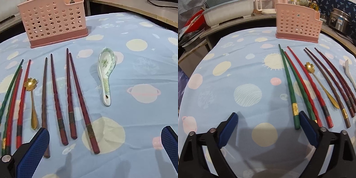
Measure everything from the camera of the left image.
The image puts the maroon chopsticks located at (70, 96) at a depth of 216 mm.
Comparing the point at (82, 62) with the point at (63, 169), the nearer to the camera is the point at (63, 169).
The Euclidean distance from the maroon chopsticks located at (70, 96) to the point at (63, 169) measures 111 mm.
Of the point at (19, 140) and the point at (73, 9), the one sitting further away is the point at (73, 9).
